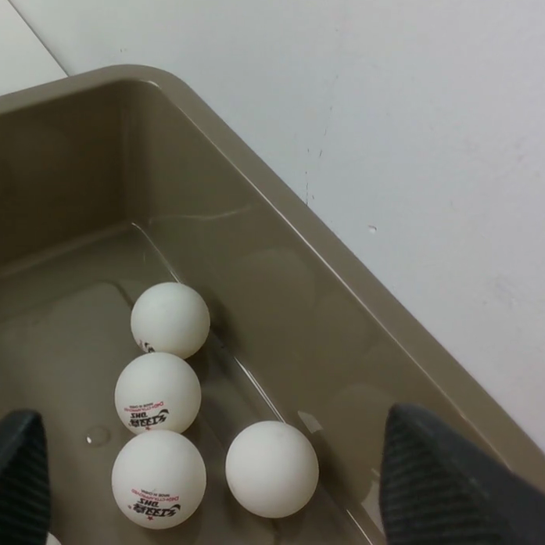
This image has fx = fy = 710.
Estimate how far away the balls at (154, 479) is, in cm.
29.5
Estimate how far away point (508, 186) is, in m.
0.217
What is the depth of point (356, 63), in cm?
25.6
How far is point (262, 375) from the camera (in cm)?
35.3
